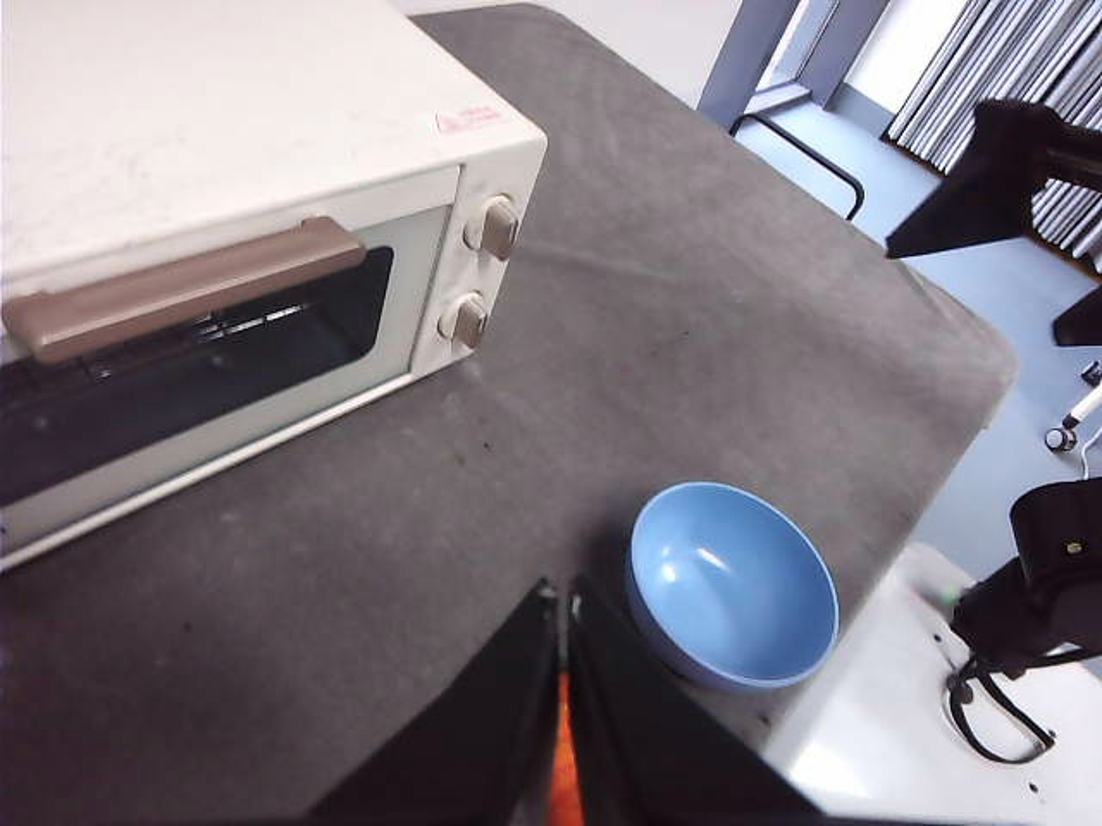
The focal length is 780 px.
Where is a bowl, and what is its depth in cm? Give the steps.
Pixel: (734, 587)
Endpoints: (624, 586), (834, 586)
Apparent size = 834 - 624 = 210 px
Real size ~ 13.5 cm
Distance = focal length * real size / apparent size = 780 * 13.5 / 210 = 50.1 cm
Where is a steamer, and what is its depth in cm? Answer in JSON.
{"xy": [224, 155], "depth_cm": 33.5}
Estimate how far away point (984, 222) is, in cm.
39.0
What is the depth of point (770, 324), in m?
0.766
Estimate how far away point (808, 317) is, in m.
0.797
